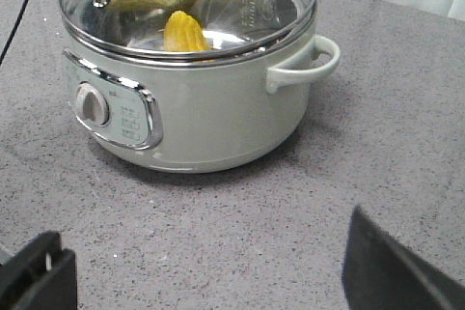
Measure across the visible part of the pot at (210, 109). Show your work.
Real size ≈ 23.6 cm
Edge pixels: (65, 74), (333, 41)
Size in the image = √((333 − 65)² + (74 − 41)²) = 270 px
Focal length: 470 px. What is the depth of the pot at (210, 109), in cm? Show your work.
Depth = focal length × real size ÷ size in the image = 470 × 23.6 ÷ 270 = 41.1 cm
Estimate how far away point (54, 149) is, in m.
0.496
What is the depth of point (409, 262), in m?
0.091
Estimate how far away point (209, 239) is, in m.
0.404
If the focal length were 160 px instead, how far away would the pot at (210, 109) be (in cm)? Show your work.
Depth = focal length × real size ÷ size in the image = 160 × 23.6 ÷ 270 = 14.0 cm
